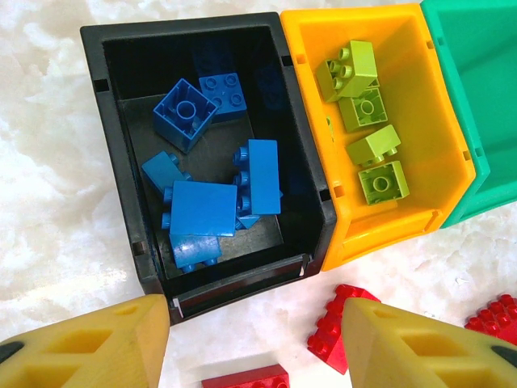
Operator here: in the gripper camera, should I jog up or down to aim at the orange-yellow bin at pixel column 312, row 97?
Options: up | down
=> up
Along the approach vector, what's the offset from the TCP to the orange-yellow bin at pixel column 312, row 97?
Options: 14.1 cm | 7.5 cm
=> 14.1 cm
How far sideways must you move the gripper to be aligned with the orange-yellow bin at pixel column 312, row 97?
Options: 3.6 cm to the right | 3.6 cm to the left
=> 3.6 cm to the right
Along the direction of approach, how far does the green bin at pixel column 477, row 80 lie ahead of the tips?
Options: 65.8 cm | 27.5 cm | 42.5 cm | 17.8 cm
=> 27.5 cm
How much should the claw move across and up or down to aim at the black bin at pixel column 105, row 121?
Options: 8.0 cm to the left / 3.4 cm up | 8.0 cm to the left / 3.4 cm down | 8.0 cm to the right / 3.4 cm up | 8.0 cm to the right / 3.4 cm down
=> 8.0 cm to the left / 3.4 cm up
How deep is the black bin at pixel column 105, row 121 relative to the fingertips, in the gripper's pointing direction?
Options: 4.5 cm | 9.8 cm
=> 9.8 cm
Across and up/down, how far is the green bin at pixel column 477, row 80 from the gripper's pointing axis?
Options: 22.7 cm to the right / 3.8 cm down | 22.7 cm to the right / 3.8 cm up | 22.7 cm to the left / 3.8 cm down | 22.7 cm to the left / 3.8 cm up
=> 22.7 cm to the right / 3.8 cm up
